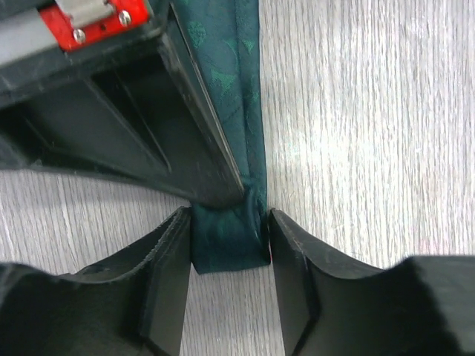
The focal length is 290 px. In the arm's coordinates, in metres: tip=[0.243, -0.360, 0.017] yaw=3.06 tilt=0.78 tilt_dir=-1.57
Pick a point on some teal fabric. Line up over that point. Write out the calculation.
Teal fabric: at (230, 240)
Where the gripper would land: (231, 215)
Gap right in the image ~ 0.002 m
Gap up in the image ~ -0.008 m
Image right, in the arm's axes = (cos(yaw), sin(yaw)) = (cos(3.06), sin(3.06)) = (-0.997, 0.082)
Image up, in the arm's axes = (-sin(yaw), cos(yaw)) = (-0.082, -0.997)
Move = gap right * image right + gap up * image up = 0.002 * (-0.997, 0.082) + (-0.008) * (-0.082, -0.997) = (-0.001, 0.008) m
Target = tip + move = (0.243, -0.360) + (-0.001, 0.008) = (0.242, -0.352) m
Distance to move = sqrt((-0.001)**2 + 0.008**2) = 0.008 m
Lined up before moving (within 0.02 m)? 0.008 < 0.02, so yes
